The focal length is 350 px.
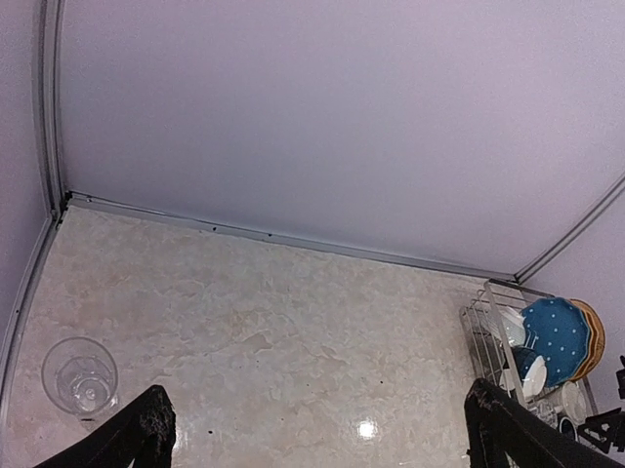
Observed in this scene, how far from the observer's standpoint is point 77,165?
1.515ft

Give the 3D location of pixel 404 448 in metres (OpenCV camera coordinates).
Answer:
(0.139, 0.327, 0.444)

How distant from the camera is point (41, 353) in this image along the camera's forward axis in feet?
1.058

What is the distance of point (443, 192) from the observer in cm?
62.2

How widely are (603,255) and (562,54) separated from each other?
0.599 meters

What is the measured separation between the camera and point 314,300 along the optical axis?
0.565 m

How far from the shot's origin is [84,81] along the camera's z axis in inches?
14.28

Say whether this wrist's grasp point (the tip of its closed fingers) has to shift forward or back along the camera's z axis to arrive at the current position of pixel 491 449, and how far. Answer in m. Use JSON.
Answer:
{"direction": "back", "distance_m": 0.018}

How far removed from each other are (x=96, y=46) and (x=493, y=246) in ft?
2.963

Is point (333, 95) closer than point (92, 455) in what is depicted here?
No

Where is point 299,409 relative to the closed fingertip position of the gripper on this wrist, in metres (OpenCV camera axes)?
(-0.021, 0.189, 0.336)

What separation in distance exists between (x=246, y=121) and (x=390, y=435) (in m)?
0.507

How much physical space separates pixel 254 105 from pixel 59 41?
0.951 feet

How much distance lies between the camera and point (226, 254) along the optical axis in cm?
55.1

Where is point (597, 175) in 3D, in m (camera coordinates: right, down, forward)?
(0.689, -0.145, 0.632)

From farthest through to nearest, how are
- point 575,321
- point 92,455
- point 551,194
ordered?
point 551,194
point 575,321
point 92,455

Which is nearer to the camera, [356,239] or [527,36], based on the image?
[527,36]

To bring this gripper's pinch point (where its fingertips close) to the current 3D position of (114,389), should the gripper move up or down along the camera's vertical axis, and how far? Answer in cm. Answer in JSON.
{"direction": "down", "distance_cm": 13.9}

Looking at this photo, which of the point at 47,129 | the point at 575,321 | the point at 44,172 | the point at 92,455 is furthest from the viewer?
the point at 575,321

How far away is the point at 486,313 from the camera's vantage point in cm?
62.5

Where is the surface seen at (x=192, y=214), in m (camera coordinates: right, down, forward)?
(-0.213, -0.035, 0.584)

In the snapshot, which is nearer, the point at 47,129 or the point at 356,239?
the point at 47,129

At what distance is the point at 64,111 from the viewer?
0.387 meters

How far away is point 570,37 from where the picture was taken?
380 millimetres

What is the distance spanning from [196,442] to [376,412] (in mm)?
267

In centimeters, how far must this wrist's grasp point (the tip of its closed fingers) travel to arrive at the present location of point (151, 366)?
37.7

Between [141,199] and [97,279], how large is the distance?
0.171m
